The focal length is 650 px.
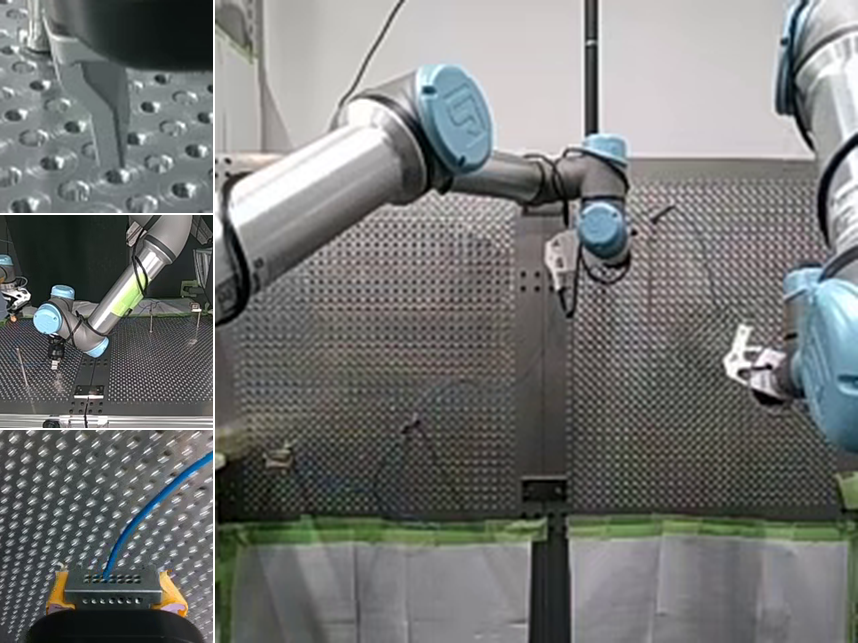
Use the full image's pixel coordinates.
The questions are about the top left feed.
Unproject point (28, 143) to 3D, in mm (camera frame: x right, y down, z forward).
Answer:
(-24, 12, 205)

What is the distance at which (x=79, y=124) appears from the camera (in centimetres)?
21.4

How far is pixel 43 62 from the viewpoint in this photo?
0.810 ft

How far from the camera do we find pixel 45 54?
253 mm

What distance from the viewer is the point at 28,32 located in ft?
0.835

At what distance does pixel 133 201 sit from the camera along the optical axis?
7.20 inches

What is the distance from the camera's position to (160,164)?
197mm

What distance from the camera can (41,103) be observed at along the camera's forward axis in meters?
0.223

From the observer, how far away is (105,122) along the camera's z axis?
16.4 centimetres

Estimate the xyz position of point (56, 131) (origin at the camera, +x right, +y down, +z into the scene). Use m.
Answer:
(-0.016, 0.008, 0.210)

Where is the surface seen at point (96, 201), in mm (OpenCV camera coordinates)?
(-3, 27, 182)

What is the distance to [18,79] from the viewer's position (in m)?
0.235
